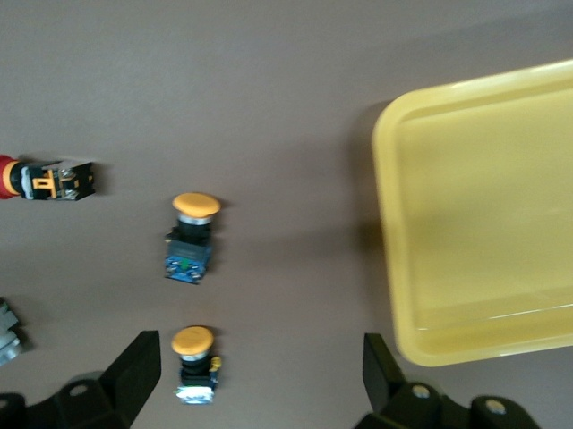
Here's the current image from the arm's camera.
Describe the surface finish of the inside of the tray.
The inside of the tray is smooth and slightly glossy, with no printed pattern.
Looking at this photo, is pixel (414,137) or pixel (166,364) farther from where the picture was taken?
pixel (166,364)
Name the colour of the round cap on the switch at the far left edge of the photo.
Red
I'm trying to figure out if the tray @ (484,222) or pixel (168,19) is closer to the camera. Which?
pixel (168,19)
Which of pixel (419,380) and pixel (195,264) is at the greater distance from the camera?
pixel (419,380)
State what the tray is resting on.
The tray is resting on a plain grey surface.
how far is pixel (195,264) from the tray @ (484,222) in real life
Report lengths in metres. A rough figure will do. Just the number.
0.27
